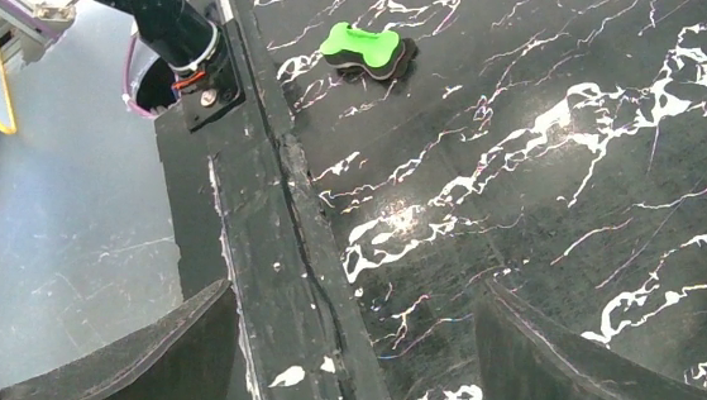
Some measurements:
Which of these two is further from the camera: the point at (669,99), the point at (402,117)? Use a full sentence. When the point at (669,99) and the point at (402,117) are compared by camera distance, the farther is the point at (402,117).
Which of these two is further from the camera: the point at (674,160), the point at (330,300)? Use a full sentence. When the point at (674,160) and the point at (330,300) are compared by camera distance, the farther is the point at (330,300).
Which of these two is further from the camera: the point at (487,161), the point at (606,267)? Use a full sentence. When the point at (487,161) and the point at (606,267) are compared by camera distance, the farther is the point at (487,161).
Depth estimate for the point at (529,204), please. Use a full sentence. Measured from the camera, the point at (529,204) is 35.9 centimetres away.
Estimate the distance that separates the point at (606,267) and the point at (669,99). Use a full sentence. The distance from the point at (606,267) to the point at (669,99) is 11.7 centimetres.
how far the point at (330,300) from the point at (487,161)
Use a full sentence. In the real scene, the point at (330,300) and the point at (487,161) are separated by 15.2 centimetres, point to point.
